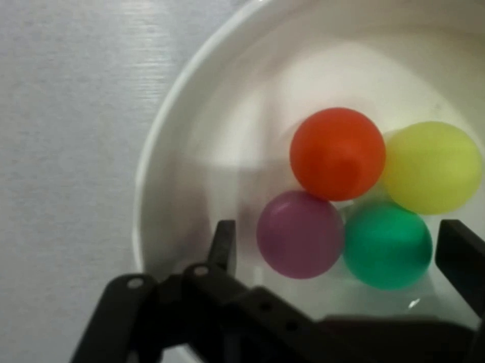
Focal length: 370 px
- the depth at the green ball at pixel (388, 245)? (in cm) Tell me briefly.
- Estimated at 15.9 centimeters.
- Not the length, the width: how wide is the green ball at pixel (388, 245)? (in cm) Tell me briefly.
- 3.9 centimeters, roughly.
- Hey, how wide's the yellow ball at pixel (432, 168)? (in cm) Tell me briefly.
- It's about 3.7 centimeters across.
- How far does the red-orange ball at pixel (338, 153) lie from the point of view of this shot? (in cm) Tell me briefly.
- I'd estimate 14.5 centimeters.
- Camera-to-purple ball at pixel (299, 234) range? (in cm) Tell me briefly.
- Estimated at 16.3 centimeters.
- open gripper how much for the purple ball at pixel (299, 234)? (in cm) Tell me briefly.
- Just about 4.0 centimeters.
